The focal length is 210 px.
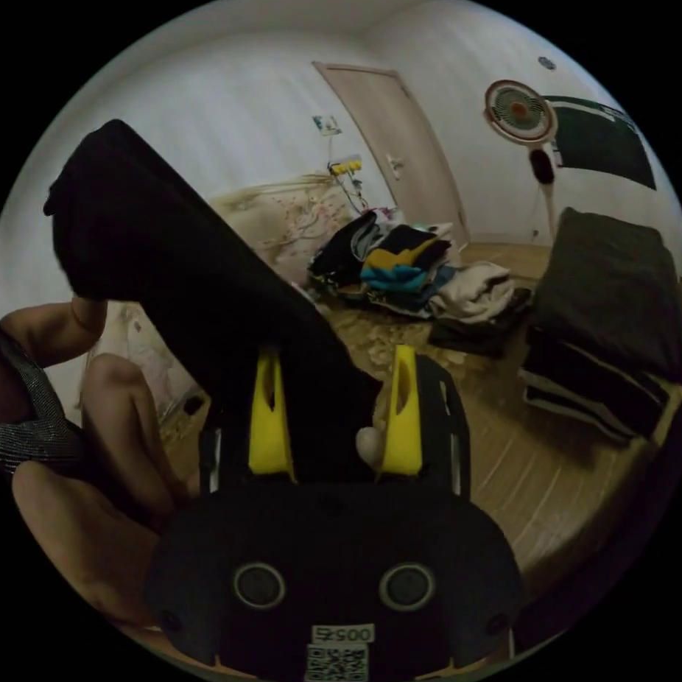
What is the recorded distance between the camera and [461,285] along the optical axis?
0.834 metres

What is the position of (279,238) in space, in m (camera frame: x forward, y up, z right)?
(1.350, 0.739, -0.434)

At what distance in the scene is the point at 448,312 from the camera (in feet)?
2.852

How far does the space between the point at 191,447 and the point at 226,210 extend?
1.539 meters

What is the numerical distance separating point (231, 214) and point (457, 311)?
1.461 m

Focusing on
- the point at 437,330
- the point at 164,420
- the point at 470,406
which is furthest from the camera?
the point at 164,420

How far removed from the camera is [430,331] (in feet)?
3.012

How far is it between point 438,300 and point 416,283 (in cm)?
14.9

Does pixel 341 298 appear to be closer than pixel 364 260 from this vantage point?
No

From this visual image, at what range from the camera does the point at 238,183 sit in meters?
1.126

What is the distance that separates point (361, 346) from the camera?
1.032 m

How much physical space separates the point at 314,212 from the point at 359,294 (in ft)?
2.647

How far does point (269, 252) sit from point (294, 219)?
31.2 centimetres

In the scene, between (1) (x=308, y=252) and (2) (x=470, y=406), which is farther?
(1) (x=308, y=252)

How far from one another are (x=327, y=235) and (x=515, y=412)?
1.630 m

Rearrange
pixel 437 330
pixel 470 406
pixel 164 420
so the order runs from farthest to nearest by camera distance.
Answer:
1. pixel 164 420
2. pixel 437 330
3. pixel 470 406

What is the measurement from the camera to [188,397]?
1.316m

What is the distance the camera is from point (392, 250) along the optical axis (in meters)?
0.934

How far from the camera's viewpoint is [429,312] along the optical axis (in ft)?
3.155

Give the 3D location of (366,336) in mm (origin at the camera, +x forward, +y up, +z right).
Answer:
(1074, 22, 133)

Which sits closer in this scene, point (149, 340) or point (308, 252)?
point (149, 340)

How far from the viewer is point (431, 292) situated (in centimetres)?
90.9

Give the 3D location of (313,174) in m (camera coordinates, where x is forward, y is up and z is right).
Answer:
(1.392, 1.368, -0.215)
